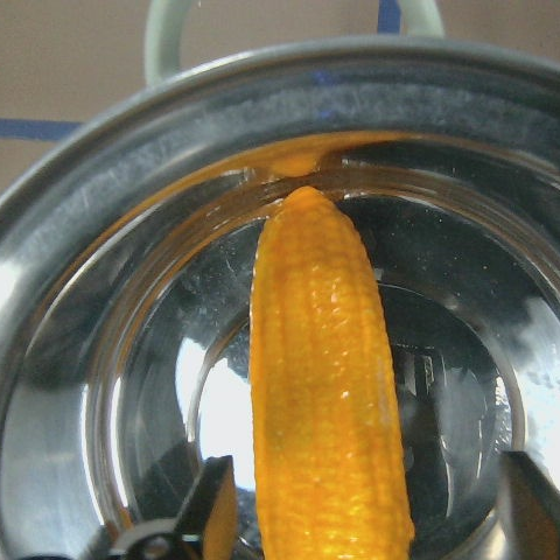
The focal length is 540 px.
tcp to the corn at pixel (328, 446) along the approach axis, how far 1.0 centimeters
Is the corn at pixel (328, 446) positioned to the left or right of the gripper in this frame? left
